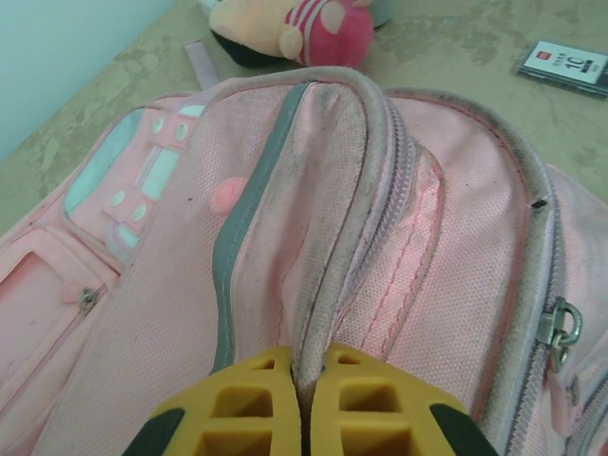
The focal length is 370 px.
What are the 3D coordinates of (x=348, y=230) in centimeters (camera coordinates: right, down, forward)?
(1.2, 0.1, 9.5)

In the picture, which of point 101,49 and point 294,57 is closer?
point 294,57

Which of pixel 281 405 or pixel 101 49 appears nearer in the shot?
pixel 281 405

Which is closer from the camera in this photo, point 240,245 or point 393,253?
point 393,253

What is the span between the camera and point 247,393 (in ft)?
0.234

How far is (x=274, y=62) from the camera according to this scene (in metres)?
0.449

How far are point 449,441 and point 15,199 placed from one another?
48.8cm

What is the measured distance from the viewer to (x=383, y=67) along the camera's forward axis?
432mm

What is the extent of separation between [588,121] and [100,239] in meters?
0.445

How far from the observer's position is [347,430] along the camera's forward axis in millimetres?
58

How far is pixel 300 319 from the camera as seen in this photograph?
88 millimetres

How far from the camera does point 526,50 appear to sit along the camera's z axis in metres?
0.412

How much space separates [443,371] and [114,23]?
2.130 feet

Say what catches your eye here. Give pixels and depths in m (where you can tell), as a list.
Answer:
- metal zipper ring (559,325)
- pink backpack (427,237): 0.118 m
- counter (456,47): 0.432 m
- plush doll (304,33): 0.379 m
- small flat book (565,66): 0.377 m

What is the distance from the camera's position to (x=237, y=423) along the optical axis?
0.193ft

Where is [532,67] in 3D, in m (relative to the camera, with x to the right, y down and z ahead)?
(0.242, -0.167, 0.384)

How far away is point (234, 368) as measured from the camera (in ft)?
0.255

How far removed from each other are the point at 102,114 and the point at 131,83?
0.061 metres
